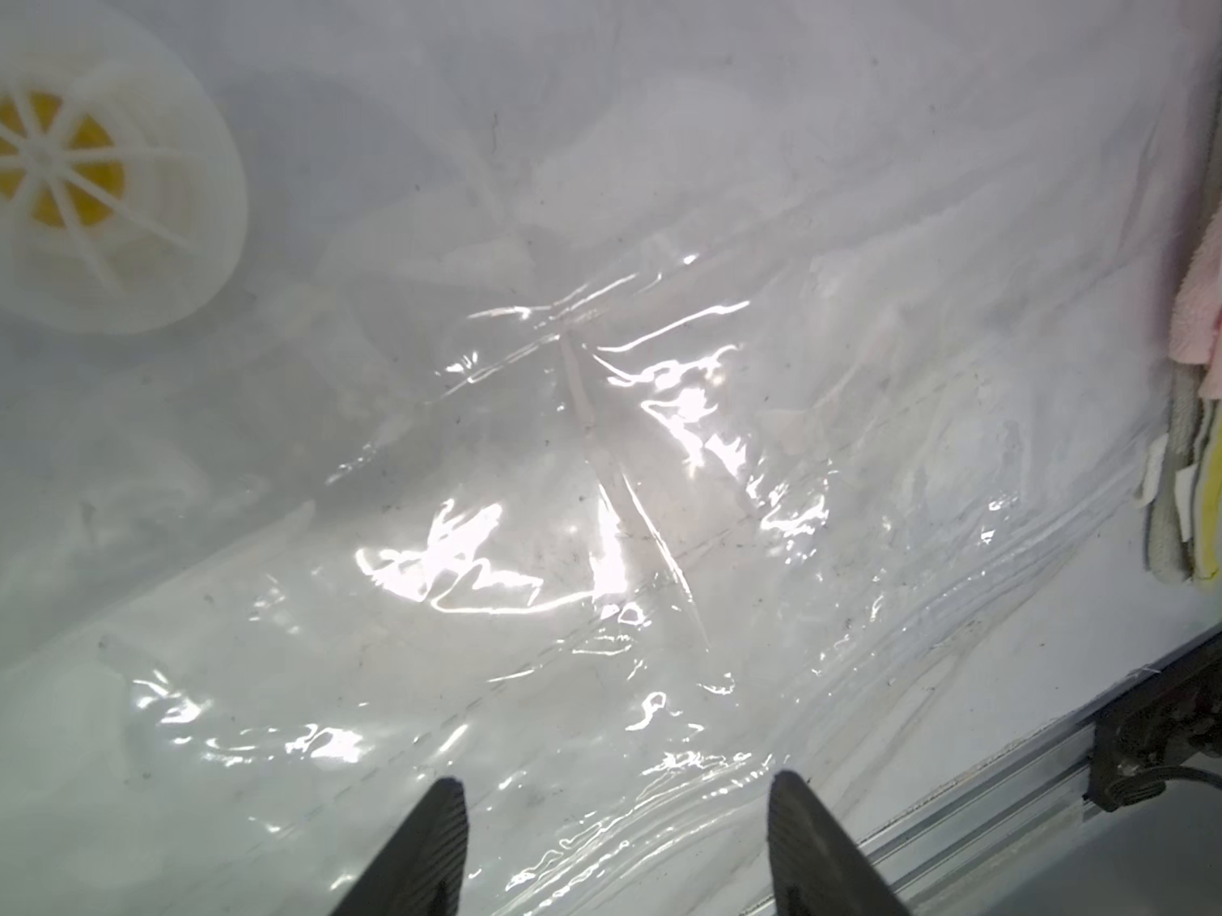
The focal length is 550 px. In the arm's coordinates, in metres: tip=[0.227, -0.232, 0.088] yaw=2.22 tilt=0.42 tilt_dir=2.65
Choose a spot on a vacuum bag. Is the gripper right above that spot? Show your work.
Vacuum bag: at (507, 538)
Going straight down, the gripper lands at: (498, 602)
Error right in the picture ≈ 0.004 m
Error up in the picture ≈ 0.018 m
Picture right, in the arm's axes = (cos(yaw), sin(yaw)) = (cos(2.22), sin(2.22)) = (-0.605, 0.797)
Picture up, in the arm's axes = (-sin(yaw), cos(yaw)) = (-0.797, -0.605)
Move = error right × picture right + error up × picture up = 0.004 × (-0.605, 0.797) + 0.018 × (-0.797, -0.605) = (-0.017, -0.008) m
New position = tip + move = (0.227, -0.232) + (-0.017, -0.008) = (0.210, -0.240) m
Length of the move = √((-0.017)² + (-0.008)²) = 0.019 m
Lined up (within 0.02 m)? 0.019 < 0.02, so yes
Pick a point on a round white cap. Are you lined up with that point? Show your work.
Round white cap: at (53, 168)
Going straight down, the gripper lands at: (498, 602)
Error right in the picture ≈ -0.079 m
Error up in the picture ≈ 0.100 m
Picture right, in the arm's axes = (cos(yaw), sin(yaw)) = (cos(2.22), sin(2.22)) = (-0.605, 0.797)
Picture up, in the arm's axes = (-sin(yaw), cos(yaw)) = (-0.797, -0.605)
Move = error right × picture right + error up × picture up = -0.079 × (-0.605, 0.797) + 0.100 × (-0.797, -0.605) = (-0.032, -0.123) m
New position = tip + move = (0.227, -0.232) + (-0.032, -0.123) = (0.195, -0.355) m
Length of the move = √((-0.032)² + (-0.123)²) = 0.127 m
Lined up (within 0.02 m)? 0.127 ≥ 0.02, so no
